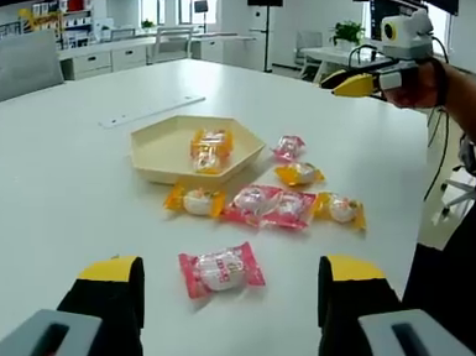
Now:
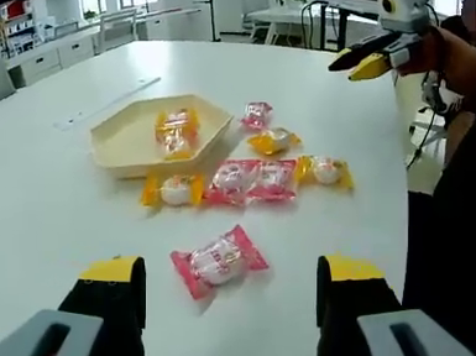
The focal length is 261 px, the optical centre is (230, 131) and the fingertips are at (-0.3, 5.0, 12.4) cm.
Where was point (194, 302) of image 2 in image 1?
[191, 302]
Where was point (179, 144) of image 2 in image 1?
[211, 161]
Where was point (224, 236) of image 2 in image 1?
[231, 249]
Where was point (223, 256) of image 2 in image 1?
[226, 265]
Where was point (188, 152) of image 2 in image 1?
[217, 169]
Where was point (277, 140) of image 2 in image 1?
[302, 173]
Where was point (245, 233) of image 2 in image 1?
[251, 251]
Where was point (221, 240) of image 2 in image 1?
[228, 252]
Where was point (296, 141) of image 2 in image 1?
[319, 177]
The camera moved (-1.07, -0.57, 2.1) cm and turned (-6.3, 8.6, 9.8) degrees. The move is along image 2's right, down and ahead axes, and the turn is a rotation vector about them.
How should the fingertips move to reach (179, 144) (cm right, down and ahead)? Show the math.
In image 1: (211, 161)
Lens distortion: small
Corrected for the turn = (211, 161) rotated by (6.3, -8.6, -9.8) degrees = (174, 139)
Shift in x = 174 - 179 = -5 px, too small to triangulate
Estimated depth: about 33.0 cm
Right of the camera: about -6.5 cm
Down from the camera: about 1.5 cm
Offset = (right, down, depth) - fingertips = (-6.5, 1.5, 33.0) - (-0.3, 5.0, 12.4) = (-6.2, -3.5, 20.6) cm
Would closing now pinch that exact spot? no
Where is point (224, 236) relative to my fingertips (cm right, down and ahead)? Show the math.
In image 1: (231, 249)
Lens distortion: too large to triangulate
Estimated depth: about 21.2 cm
Right of the camera: about -0.5 cm
Down from the camera: about 9.0 cm
Offset = (right, down, depth) - fingertips = (-0.5, 9.0, 21.2) - (-0.3, 5.0, 12.4) = (-0.2, 4.0, 8.8) cm
Would closing now pinch that exact spot? no
